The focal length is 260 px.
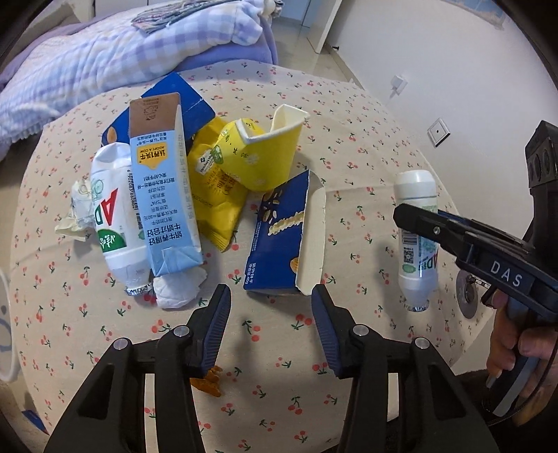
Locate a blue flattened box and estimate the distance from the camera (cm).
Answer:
[196, 109], 15.4 cm

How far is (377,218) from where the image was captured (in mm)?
235

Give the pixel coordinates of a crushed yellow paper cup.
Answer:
[268,153]

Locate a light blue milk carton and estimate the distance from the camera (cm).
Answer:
[163, 195], 11.3 cm

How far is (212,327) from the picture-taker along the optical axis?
2.89 inches

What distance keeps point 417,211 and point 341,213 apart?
0.106m

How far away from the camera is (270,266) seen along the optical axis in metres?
0.143

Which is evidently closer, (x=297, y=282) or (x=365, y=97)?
(x=297, y=282)

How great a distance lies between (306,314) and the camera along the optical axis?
170 millimetres

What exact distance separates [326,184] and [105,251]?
22.6 cm

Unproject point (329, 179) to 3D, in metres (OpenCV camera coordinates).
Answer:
(0.067, -0.066, 0.241)

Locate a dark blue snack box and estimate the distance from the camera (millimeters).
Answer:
[286, 240], 133 millimeters

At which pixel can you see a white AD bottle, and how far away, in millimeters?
(113, 216), 117 millimeters

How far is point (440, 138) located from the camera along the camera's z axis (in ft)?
1.747

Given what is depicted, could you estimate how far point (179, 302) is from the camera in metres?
0.144

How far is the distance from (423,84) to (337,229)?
905mm

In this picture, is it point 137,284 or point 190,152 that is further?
point 190,152

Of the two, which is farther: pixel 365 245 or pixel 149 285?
pixel 365 245

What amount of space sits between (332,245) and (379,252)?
6.1 centimetres

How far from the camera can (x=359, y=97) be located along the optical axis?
372mm

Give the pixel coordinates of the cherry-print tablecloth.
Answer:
(348,139)

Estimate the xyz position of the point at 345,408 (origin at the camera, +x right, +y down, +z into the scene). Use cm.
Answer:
(6.5, 15.5, 13.8)

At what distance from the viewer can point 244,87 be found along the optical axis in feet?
0.941
